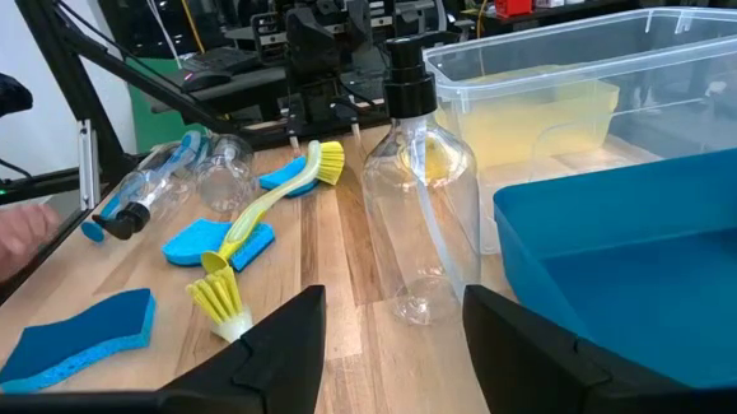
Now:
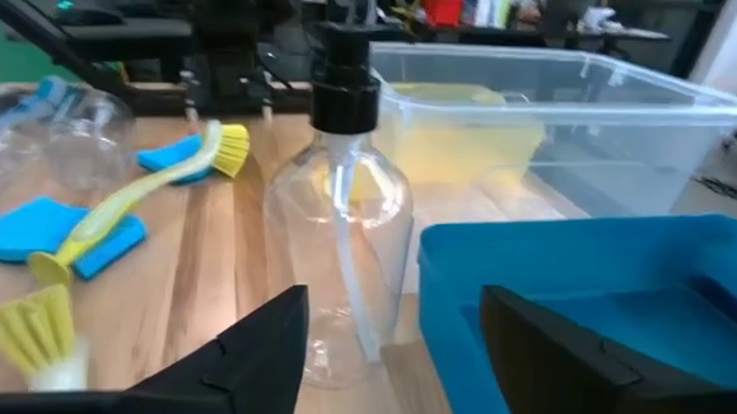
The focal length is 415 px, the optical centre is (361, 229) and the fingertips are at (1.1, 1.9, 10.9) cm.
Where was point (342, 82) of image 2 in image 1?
[405, 79]
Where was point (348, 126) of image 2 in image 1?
[414, 111]
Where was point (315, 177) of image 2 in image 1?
[395, 153]
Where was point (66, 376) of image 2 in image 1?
[241, 327]
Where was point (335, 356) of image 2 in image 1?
[435, 306]
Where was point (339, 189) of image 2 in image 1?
[415, 159]
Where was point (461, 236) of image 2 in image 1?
[530, 195]
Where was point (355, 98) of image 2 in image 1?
[416, 89]
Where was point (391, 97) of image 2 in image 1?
[448, 85]
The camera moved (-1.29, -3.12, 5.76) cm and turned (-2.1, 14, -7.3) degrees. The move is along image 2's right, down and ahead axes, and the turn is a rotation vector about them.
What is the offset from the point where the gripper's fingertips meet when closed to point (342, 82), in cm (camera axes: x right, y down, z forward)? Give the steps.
In image 1: (405, 79)
Lens distortion: small
With the camera's turn undone = (405, 79) rotated by (2.1, -14, 7.3) degrees = (323, 62)
Shift in y = 62 - 82 = -20 px
Pixels from centre = 62 - 229 = -167 px
Depth = (focal length × move down - pixels from centre × move ahead) / shift = (415 × (-3.12) - (-167) × 5.76) / (-20) = (-1294.8 - (-961.92)) / (-20) = -332.88 / (-20) = 16.6 cm
Right of the camera = (x - centre x) × depth / focal length = (342 - 361) × 16.6 / 415 = -0.8 cm
Down from the camera = (y - centre y) × depth / focal length = (82 - 229) × 16.6 / 415 = -5.9 cm
From the fingertips = (right, down, depth) - fingertips = (-0.8, -5.9, 16.6) - (1.1, 1.9, 10.9) = (-1.9, -7.8, 5.7) cm
If I closed now, would that point be between the fingertips? no
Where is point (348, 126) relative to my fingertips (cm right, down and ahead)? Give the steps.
In image 1: (414, 111)
Lens distortion: small
With the camera's turn undone = (414, 111) rotated by (2.1, -14, 7.3) degrees = (328, 96)
Shift in y = 96 - 126 = -30 px
Pixels from centre = 96 - 229 = -133 px
Depth = (focal length × move down - pixels from centre × move ahead) / shift = (415 × (-3.12) - (-133) × 5.76) / (-30) = (-1294.8 - (-766.08)) / (-30) = -528.72 / (-30) = 17.6 cm
Right of the camera = (x - centre x) × depth / focal length = (348 - 361) × 17.6 / 415 = -0.6 cm
Down from the camera = (y - centre y) × depth / focal length = (126 - 229) × 17.6 / 415 = -4.4 cm
From the fingertips = (right, down, depth) - fingertips = (-0.6, -4.4, 17.6) - (1.1, 1.9, 10.9) = (-1.7, -6.3, 6.7) cm
If I closed now, would that point be between the fingertips? no
